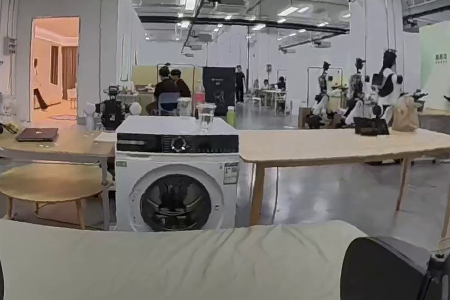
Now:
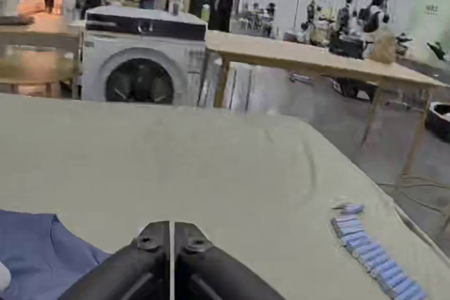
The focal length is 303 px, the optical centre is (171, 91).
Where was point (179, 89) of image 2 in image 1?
[217, 202]
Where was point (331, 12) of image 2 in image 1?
[343, 79]
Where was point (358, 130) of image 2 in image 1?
[391, 198]
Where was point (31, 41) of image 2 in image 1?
[57, 158]
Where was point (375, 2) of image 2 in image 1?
[386, 65]
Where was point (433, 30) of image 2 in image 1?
[446, 79]
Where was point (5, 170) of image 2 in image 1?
out of view
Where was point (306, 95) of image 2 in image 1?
[331, 170]
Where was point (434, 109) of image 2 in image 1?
out of view
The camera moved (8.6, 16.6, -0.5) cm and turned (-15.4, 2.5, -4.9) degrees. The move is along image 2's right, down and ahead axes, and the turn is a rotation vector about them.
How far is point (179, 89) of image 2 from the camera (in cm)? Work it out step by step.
Same point in image 1: (217, 202)
Lens distortion: too large to triangulate
Depth: about 150.2 cm
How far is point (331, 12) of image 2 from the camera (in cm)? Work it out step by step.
Same point in image 1: (343, 79)
Lens distortion: too large to triangulate
Depth: about 592.2 cm
